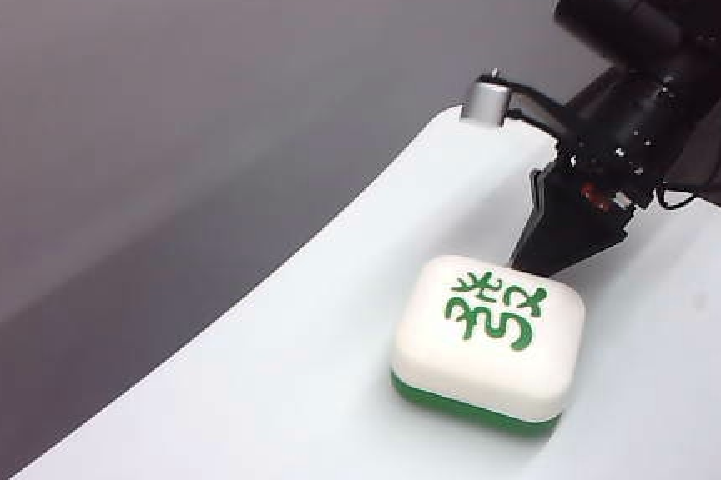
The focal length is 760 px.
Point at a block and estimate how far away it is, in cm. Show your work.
Pixel: (488, 335)
Edge pixels: (402, 318), (574, 365)
Span in the image = sqrt((574 - 402)**2 + (365 - 318)**2) = 178 px
True span ~ 10.3 cm
Distance = focal length * true span / span in the image = 760 * 10.3 / 178 = 44.0 cm
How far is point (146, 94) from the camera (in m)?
0.800
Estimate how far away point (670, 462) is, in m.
0.437
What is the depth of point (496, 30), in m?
1.345
